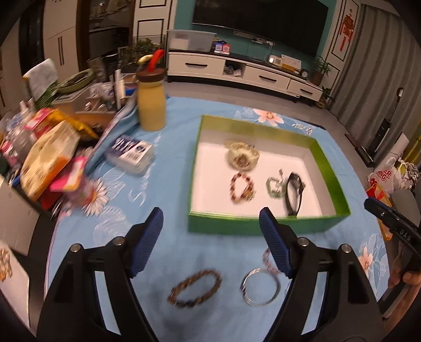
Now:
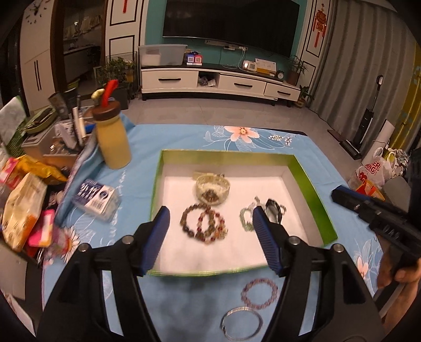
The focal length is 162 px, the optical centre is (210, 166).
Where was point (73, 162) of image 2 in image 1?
[110, 119]
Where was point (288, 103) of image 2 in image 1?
[309, 102]
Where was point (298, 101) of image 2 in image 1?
[319, 102]
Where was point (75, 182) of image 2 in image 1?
[111, 136]
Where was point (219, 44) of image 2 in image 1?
[247, 36]
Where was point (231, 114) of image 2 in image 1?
[253, 105]
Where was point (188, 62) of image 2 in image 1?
[216, 50]
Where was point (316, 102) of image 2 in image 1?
[337, 105]
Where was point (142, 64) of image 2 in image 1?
[170, 47]
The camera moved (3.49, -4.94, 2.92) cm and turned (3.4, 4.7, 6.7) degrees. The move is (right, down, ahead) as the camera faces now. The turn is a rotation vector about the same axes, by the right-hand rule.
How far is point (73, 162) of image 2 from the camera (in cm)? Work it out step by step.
In image 1: (110, 119)
Lens distortion: too large to triangulate
Estimated depth: about 25.6 cm
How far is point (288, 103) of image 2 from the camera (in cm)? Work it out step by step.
In image 1: (309, 102)
Lens distortion: too large to triangulate
Estimated depth: about 207.5 cm
